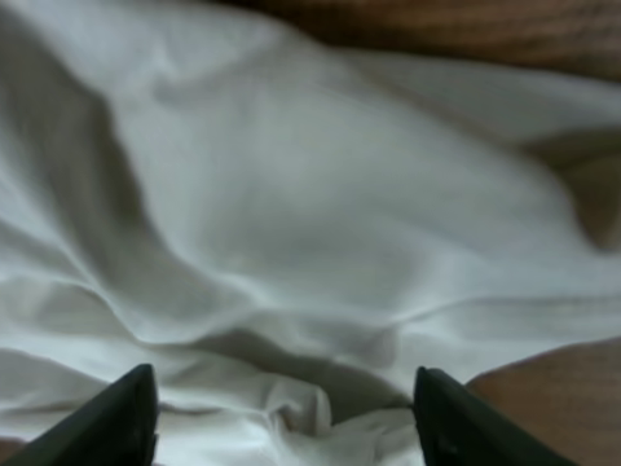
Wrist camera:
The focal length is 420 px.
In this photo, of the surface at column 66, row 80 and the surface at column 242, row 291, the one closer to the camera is the surface at column 66, row 80.
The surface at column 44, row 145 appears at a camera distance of 0.102m.
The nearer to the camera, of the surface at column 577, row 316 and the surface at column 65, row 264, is the surface at column 577, row 316.
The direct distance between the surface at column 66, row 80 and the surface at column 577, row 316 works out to 0.133m.
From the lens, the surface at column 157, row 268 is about 0.120m away.
